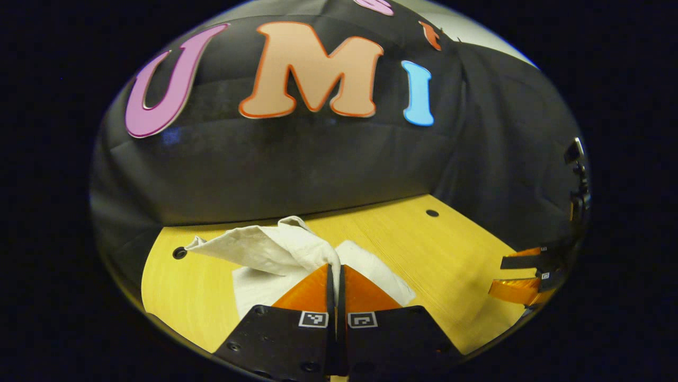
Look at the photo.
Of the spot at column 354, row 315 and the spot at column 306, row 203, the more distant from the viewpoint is the spot at column 306, row 203.
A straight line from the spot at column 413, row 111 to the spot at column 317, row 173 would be 37 centimetres long.
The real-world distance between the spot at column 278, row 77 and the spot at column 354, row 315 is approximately 40 centimetres.
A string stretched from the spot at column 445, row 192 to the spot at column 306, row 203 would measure 70 centimetres.
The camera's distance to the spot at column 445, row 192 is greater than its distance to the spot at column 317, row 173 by 33 centimetres.
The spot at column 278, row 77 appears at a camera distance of 24 centimetres.
